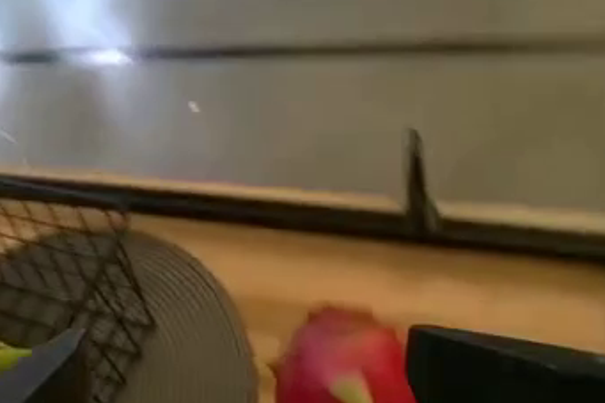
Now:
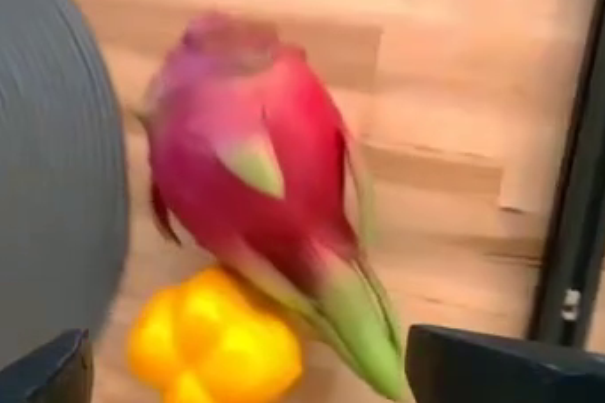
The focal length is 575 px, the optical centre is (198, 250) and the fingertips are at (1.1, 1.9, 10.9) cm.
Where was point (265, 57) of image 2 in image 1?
[363, 326]
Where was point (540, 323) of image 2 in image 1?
out of view
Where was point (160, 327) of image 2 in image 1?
out of view
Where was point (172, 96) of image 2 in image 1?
[296, 352]
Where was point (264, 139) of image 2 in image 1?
[360, 375]
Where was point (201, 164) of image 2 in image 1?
[314, 395]
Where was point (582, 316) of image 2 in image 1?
out of view
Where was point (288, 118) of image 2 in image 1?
[377, 365]
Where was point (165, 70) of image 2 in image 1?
[292, 338]
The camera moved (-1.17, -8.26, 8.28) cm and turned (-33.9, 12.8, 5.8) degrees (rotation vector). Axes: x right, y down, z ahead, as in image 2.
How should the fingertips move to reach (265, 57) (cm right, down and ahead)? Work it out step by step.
In image 1: (363, 326)
Lens distortion: small
Without the rotation = (363, 326) rotated by (33.9, -12.8, -5.8) degrees = (226, -44)
Parallax in y = -44 − 57 = -101 px
Pixels from centre = -44 − 250 = -294 px
Depth = (focal length × move down − pixels from centre × move ahead) ÷ parallax = (575 × (-8.26) − (-294) × 8.28) ÷ (-101) = (-4749.5 − (-2434.32)) ÷ (-101) = -2315.18 ÷ (-101) = 22.9 cm
Right of the camera = (x − centre x) × depth ÷ focal length = (265 − 198) × 22.9 ÷ 575 = 2.7 cm
Down from the camera = (y − centre y) × depth ÷ focal length = (57 − 250) × 22.9 ÷ 575 = -7.7 cm
From the fingertips = (right, down, depth) − fingertips = (2.7, -7.7, 22.9) − (1.1, 1.9, 10.9) = (1.6, -9.6, 12.0) cm
Would closing now pinch that exact spot? no
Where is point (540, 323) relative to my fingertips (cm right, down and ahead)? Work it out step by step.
In image 1: out of view, so can't triangulate
Depth by eye ≈ 28.4 cm
Right of the camera = (x − centre x) × depth ÷ focal length = (540 − 198) × 28.4 ÷ 575 = 16.9 cm
Down from the camera = (y − centre y) × depth ÷ focal length = (323 − 250) × 28.4 ÷ 575 = 3.6 cm
From the fingertips = (right, down, depth) − fingertips = (16.9, 3.6, 28.4) − (1.1, 1.9, 10.9) = (15.8, 1.7, 17.5) cm
Would closing now pinch that exact spot? no
